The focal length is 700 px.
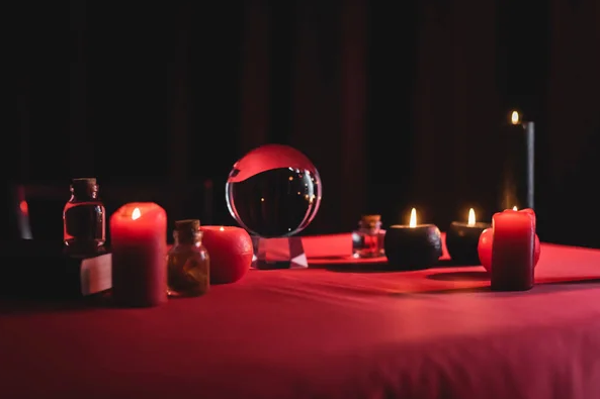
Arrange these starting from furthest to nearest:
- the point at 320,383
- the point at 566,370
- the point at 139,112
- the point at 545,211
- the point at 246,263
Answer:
the point at 139,112
the point at 545,211
the point at 246,263
the point at 566,370
the point at 320,383

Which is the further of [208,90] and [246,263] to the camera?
[208,90]

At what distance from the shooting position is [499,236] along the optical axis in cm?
92

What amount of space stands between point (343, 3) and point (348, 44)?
187 millimetres

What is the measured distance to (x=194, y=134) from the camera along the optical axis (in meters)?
3.29

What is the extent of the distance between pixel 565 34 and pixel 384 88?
969 millimetres

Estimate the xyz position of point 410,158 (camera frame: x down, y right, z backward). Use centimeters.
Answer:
(-17, 44, -280)

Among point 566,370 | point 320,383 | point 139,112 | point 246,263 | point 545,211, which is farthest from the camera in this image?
point 139,112

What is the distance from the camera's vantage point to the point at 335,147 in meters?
3.18

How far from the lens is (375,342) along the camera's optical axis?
652mm

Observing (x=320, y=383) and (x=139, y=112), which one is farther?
(x=139, y=112)

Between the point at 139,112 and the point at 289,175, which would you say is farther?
the point at 139,112

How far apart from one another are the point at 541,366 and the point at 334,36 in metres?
2.63

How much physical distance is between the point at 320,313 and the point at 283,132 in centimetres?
263

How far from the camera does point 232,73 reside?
3301 millimetres

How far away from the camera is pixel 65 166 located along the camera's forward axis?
309 centimetres

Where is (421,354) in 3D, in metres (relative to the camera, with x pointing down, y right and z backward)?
(0.14, 0.11, -0.64)

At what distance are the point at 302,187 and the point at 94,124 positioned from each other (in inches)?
88.0

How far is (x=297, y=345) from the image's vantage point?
637mm

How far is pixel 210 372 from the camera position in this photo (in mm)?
568

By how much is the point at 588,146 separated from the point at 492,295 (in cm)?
137

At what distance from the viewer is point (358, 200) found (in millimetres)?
3168

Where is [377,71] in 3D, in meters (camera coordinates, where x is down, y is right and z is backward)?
(-0.55, 0.34, -3.01)
